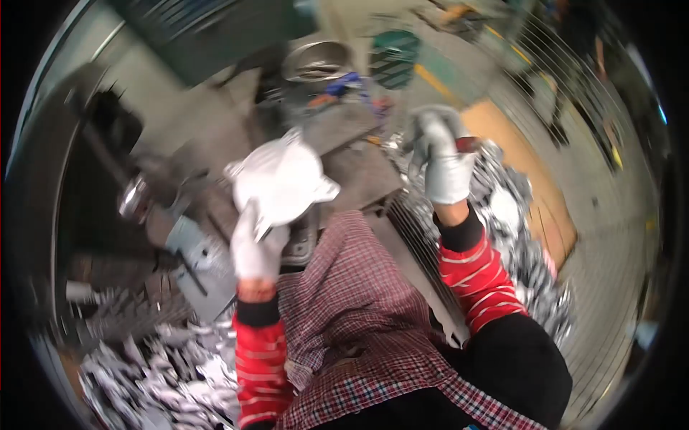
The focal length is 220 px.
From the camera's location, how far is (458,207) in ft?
0.812

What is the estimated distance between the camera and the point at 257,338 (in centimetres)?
27.5

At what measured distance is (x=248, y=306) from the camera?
280 millimetres

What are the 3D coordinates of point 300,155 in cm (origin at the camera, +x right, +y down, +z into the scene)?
(-6.3, -8.4, 33.2)

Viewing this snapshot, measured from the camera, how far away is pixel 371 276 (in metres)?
0.507

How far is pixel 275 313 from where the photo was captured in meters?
0.305

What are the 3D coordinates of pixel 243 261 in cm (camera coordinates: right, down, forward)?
(-13.6, 7.2, 28.2)

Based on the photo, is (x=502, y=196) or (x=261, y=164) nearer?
(x=261, y=164)

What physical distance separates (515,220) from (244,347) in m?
1.082

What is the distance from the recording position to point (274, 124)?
405 millimetres

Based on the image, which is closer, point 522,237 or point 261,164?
point 261,164

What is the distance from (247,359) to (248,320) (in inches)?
3.07

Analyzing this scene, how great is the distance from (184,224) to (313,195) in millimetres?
387

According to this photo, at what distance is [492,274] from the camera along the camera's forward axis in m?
0.276

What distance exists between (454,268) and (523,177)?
100.5cm

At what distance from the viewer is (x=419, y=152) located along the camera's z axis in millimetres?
246

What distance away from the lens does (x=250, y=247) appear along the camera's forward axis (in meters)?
0.287

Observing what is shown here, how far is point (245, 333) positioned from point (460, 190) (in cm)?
35.4

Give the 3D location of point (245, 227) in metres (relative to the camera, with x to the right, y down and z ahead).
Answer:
(-0.135, 0.025, 0.289)

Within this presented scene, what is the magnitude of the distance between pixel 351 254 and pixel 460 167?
37.9cm
